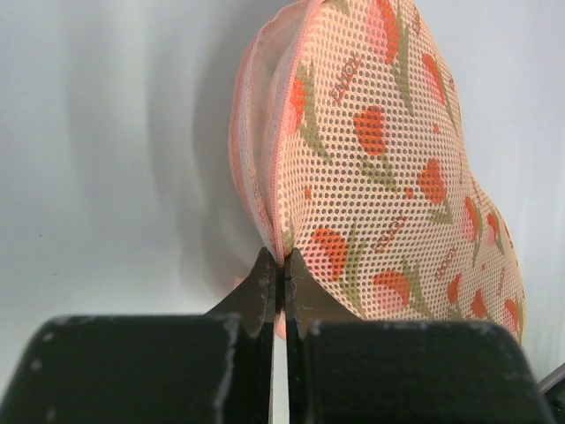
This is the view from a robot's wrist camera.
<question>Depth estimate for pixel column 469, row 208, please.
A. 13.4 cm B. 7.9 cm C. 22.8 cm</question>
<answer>C. 22.8 cm</answer>
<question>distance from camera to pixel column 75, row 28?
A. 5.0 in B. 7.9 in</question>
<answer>A. 5.0 in</answer>
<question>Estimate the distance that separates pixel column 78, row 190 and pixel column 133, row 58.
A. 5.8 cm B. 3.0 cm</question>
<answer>A. 5.8 cm</answer>
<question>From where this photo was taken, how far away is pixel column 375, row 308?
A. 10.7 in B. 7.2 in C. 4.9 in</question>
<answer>B. 7.2 in</answer>
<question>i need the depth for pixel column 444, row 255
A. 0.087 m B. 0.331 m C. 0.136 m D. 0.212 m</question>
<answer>D. 0.212 m</answer>
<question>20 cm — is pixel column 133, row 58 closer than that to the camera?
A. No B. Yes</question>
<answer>B. Yes</answer>
